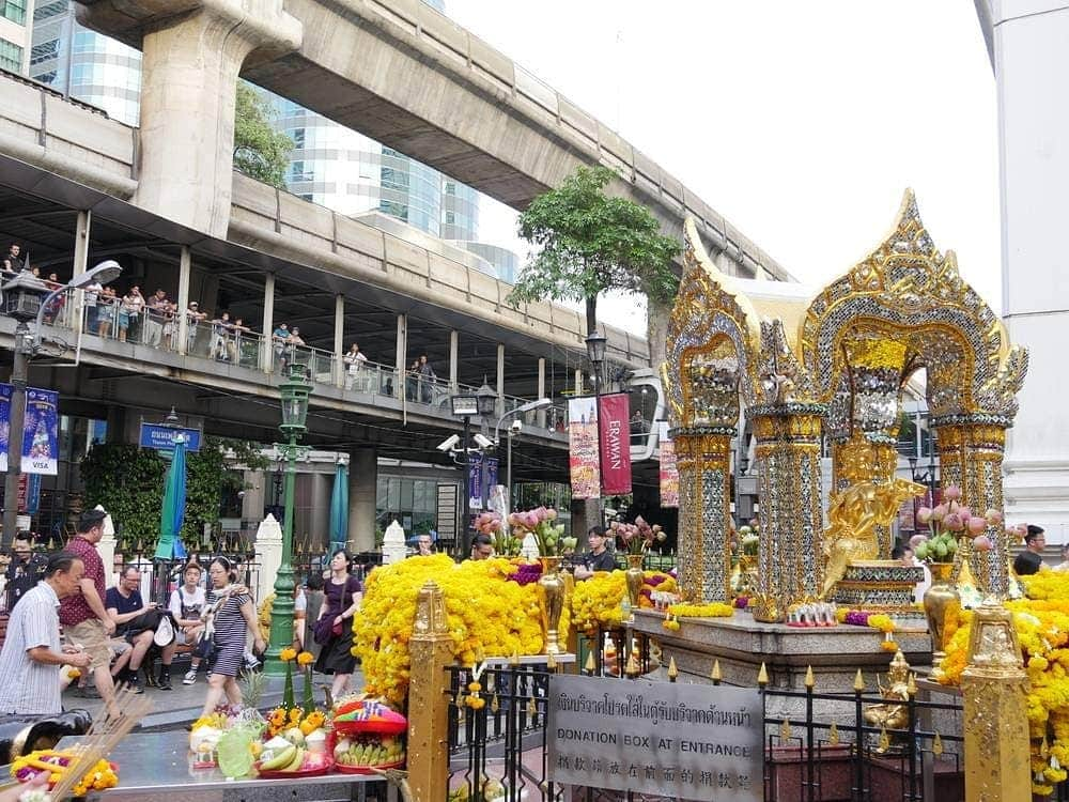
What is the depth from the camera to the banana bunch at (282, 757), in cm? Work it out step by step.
Opposite edges: (261, 763), (300, 752)
True size across the view ≈ 26.3 cm
Size in pixels = √((300 − 261)² + (763 − 752)²) = 41 px
Focal length ≈ 950 px
Depth = focal length × true size / size in pixels = 950 × 26.3 / 41 = 609.4 cm
